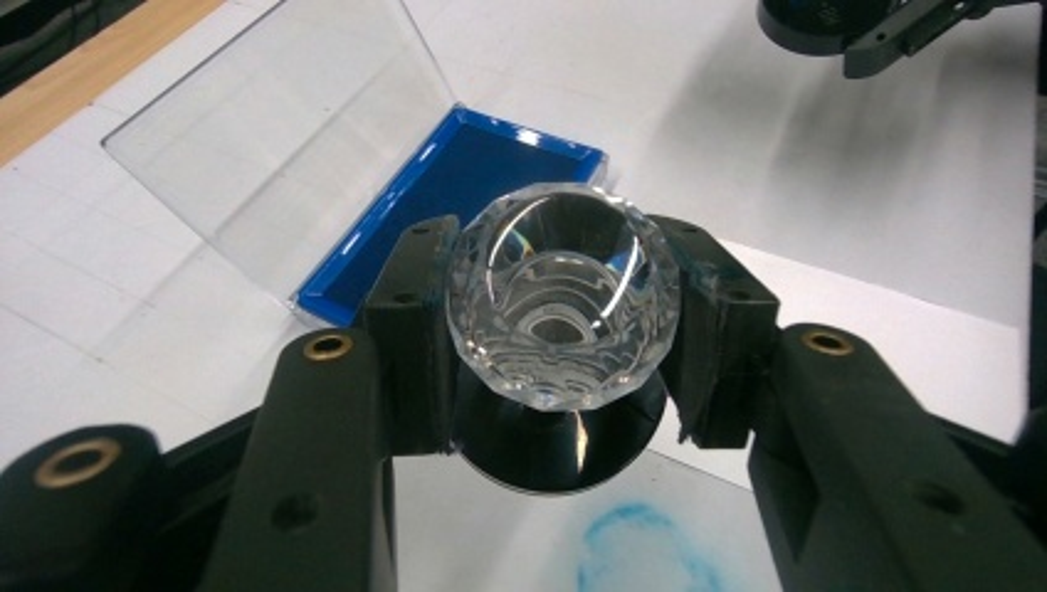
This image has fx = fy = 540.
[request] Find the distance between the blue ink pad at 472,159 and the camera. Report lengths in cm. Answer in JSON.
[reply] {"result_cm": 26.1}
